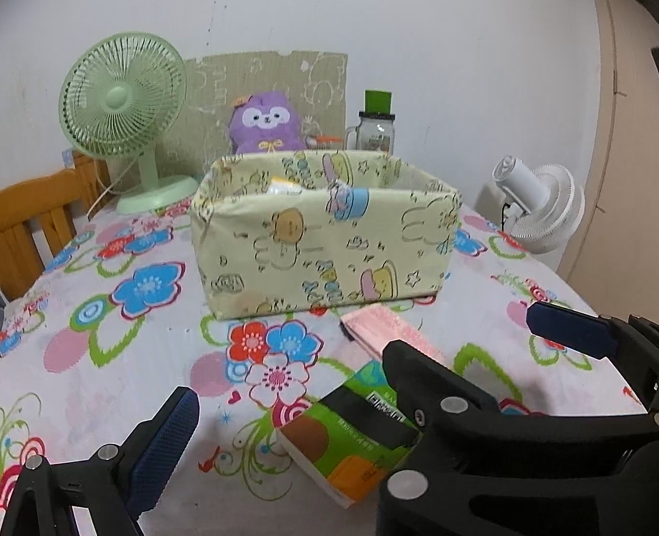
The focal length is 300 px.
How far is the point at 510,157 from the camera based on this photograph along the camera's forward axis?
65.3 cm

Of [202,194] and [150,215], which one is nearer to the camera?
[202,194]

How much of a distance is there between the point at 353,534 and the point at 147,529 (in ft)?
0.348

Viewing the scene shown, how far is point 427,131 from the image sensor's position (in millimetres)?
696

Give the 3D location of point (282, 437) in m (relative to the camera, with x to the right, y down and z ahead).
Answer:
(-0.022, 0.081, 0.127)

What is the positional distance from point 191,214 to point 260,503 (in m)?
0.170

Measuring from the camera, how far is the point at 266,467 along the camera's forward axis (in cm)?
12.8

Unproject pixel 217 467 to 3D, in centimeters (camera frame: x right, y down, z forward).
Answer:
(-5.9, 10.4, 12.5)

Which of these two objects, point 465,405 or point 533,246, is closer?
point 465,405

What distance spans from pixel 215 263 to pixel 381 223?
11.4 centimetres

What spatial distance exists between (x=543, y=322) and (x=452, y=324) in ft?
0.342

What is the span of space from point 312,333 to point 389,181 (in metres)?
0.192

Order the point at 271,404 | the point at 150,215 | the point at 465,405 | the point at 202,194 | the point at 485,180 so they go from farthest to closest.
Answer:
the point at 485,180
the point at 150,215
the point at 202,194
the point at 271,404
the point at 465,405

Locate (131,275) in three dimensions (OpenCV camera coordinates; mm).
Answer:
(-216, 2, 276)

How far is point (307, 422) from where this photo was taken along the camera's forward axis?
0.130 m

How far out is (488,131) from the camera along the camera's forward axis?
2.381 ft

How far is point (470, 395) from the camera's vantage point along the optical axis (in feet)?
0.218

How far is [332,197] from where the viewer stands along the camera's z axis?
0.184 metres

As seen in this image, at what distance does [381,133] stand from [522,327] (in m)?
0.443

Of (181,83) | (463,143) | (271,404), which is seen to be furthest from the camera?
(463,143)

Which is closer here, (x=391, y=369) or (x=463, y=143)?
(x=391, y=369)

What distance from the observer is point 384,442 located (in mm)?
121

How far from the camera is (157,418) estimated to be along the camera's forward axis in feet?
0.256
